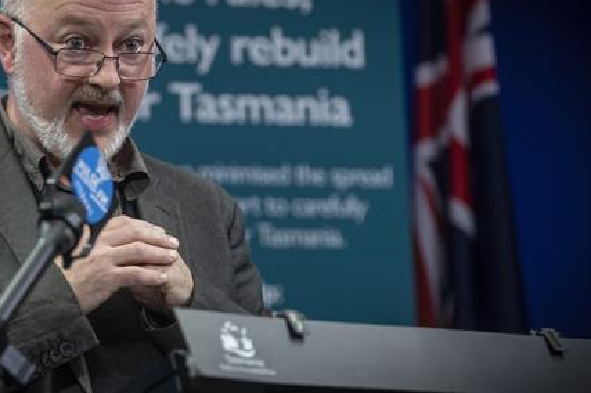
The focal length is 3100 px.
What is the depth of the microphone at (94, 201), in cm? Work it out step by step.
Opposite edges: (89, 131), (65, 265)
Actual size parallel to the image plane ≈ 14.8 cm
Apparent size = √((89 - 65)² + (265 - 131)²) = 136 px
Distance from the camera = focal length · actual size / apparent size = 3100 · 14.8 / 136 = 337.4 cm
